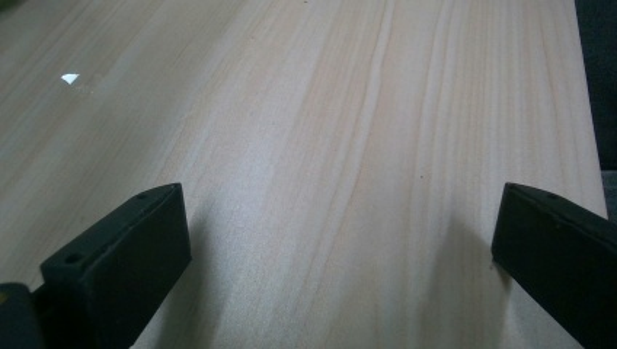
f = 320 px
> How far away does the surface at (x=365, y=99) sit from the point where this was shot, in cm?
about 12.6 cm
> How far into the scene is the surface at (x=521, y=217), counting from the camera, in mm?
about 73 mm
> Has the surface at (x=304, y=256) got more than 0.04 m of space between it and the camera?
yep
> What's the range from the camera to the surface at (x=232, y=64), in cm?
about 13.4 cm
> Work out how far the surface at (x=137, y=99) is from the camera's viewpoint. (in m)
about 0.125 m
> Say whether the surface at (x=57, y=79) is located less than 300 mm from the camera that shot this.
yep
